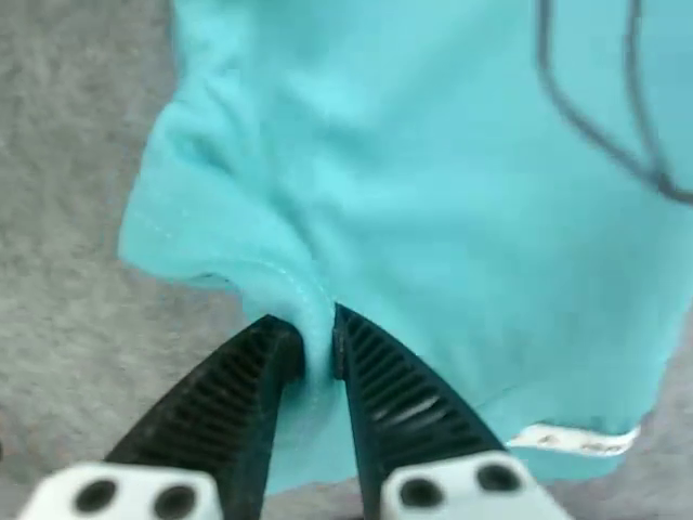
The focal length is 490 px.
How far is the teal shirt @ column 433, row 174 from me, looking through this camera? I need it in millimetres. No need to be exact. 134 millimetres.
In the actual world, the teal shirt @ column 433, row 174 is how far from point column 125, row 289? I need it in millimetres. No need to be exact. 114 millimetres.
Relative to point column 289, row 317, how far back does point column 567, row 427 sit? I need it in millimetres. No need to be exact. 33 millimetres.
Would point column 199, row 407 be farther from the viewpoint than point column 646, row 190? No.
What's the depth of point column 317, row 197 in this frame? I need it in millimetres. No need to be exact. 139 millimetres.
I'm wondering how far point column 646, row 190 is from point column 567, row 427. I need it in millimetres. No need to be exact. 81 millimetres.
